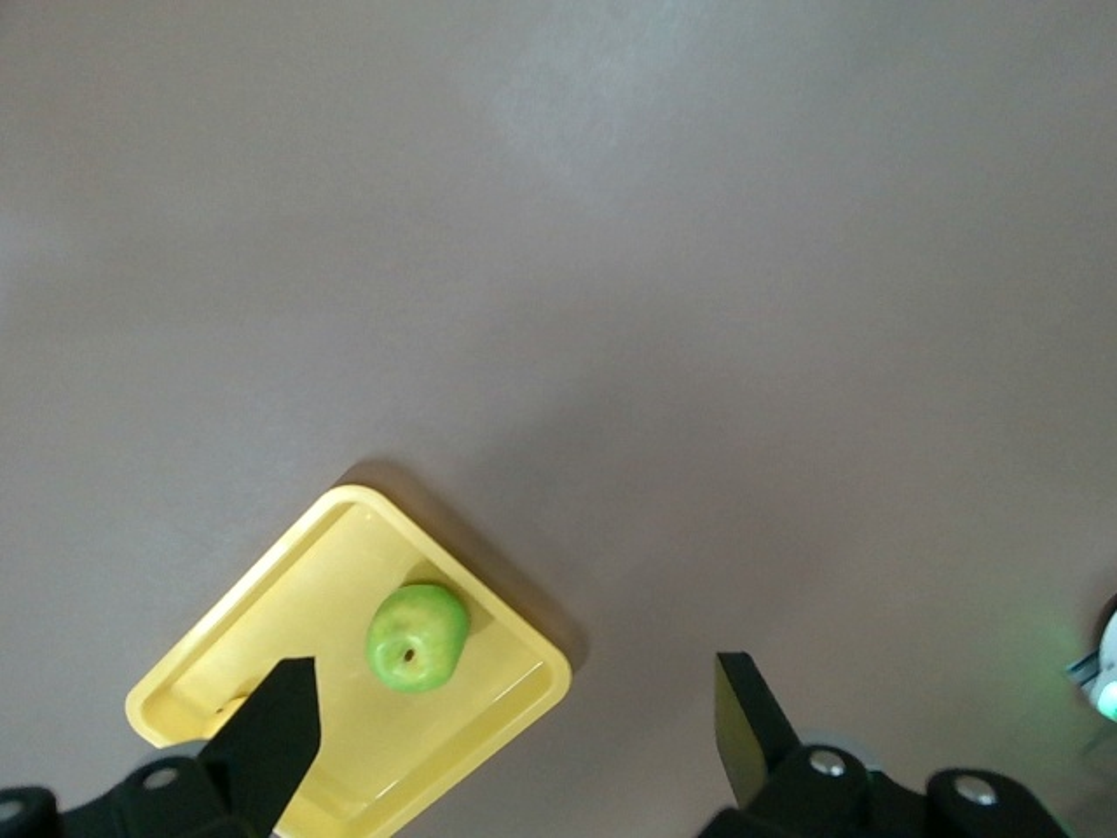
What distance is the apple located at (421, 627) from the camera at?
Maybe 51.2 centimetres.
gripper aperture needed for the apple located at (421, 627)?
Somewhere near 7.1 centimetres.
